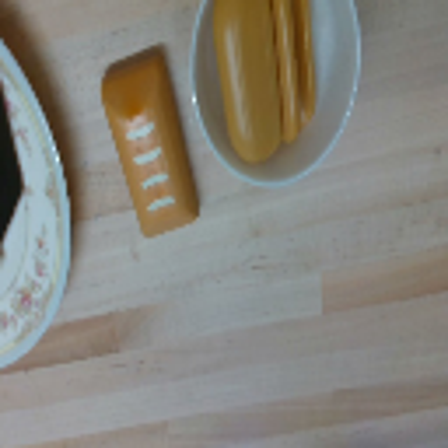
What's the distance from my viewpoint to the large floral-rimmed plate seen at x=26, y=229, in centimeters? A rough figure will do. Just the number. 35
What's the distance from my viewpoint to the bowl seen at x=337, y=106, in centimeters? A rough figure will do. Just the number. 31
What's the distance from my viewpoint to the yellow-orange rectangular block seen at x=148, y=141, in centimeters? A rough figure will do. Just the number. 31
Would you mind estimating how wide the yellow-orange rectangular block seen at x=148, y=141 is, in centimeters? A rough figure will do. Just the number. 5
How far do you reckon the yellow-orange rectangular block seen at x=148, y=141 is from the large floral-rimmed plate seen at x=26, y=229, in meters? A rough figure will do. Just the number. 0.12
